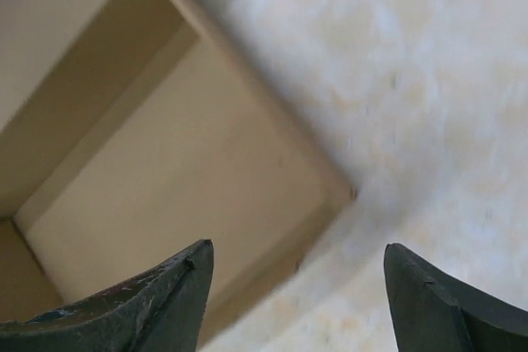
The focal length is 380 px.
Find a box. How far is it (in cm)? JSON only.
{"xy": [152, 145], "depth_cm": 29.1}
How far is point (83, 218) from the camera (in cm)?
31.4
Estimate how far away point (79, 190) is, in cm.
31.2
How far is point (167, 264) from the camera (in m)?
0.116
